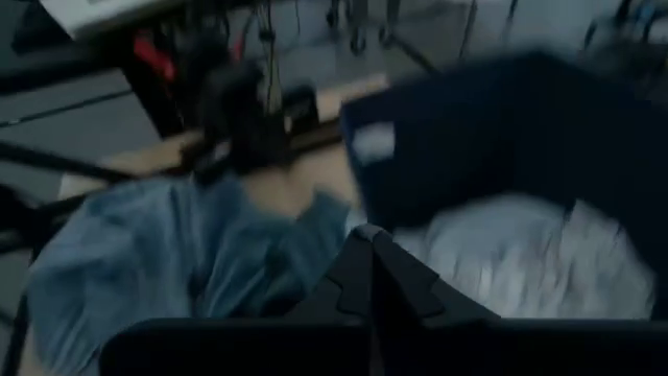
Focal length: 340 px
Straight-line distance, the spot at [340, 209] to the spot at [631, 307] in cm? About 34.6cm, straight-line.
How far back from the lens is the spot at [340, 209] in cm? 51.2cm, roughly.
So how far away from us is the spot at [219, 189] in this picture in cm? Estimated at 46.0cm.
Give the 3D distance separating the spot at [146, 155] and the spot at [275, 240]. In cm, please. 43.4cm
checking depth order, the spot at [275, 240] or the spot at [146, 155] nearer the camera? It looks like the spot at [275, 240] is nearer.
